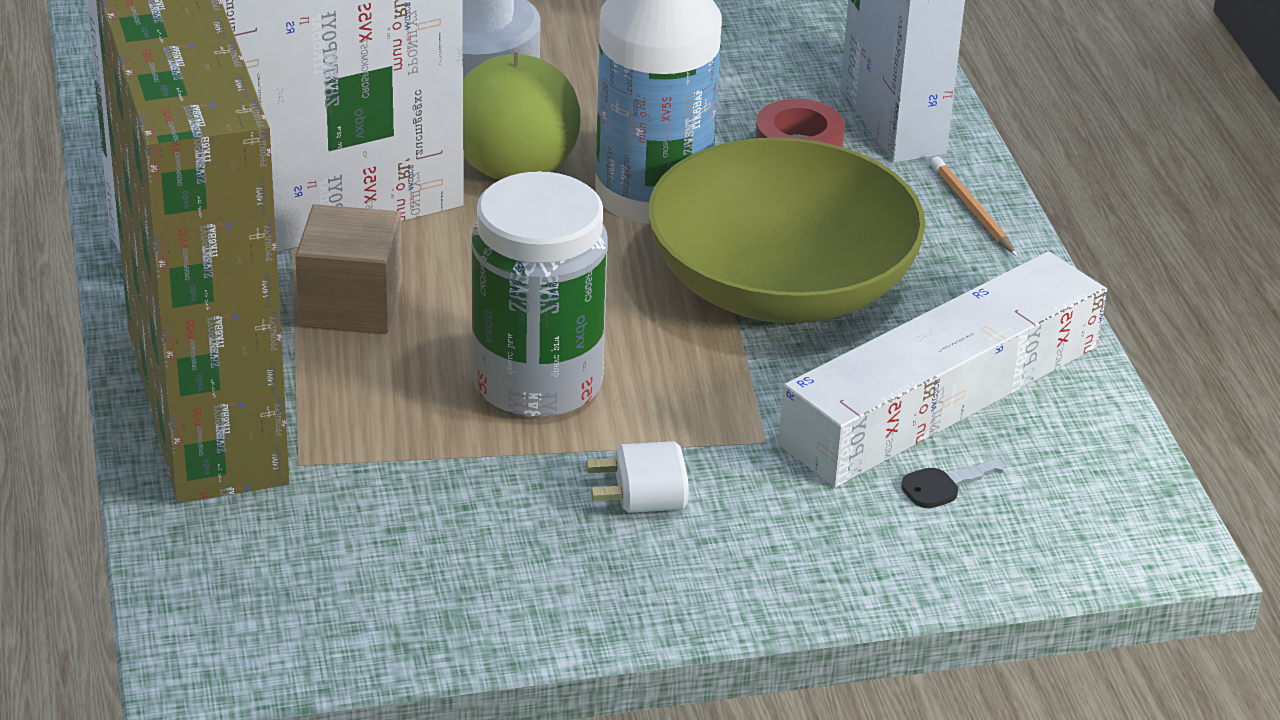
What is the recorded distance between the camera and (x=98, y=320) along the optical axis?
5.062 ft

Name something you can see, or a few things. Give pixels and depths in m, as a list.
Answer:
- pencil [972, 204]: 1.648 m
- bowl [786, 228]: 1.624 m

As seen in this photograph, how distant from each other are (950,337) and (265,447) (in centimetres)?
36.1

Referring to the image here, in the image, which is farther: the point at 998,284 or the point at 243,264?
the point at 998,284

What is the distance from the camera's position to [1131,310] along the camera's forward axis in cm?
290.5

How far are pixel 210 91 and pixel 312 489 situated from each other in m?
0.223

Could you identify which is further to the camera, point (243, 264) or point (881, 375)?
point (881, 375)

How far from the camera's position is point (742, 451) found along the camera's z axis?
147.2cm

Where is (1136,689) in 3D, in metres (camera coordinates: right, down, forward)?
(0.431, 0.286, 2.464)

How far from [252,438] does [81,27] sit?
1.549ft

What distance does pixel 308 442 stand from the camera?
4.809 ft

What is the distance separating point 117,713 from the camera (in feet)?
7.876

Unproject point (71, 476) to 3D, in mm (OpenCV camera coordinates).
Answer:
(-529, 108, 2643)

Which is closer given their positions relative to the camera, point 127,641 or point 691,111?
point 127,641

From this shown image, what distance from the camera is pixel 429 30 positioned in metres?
1.558

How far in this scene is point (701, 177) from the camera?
161.5 cm

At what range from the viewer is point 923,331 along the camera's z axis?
1.491 meters

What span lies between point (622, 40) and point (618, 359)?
180 millimetres
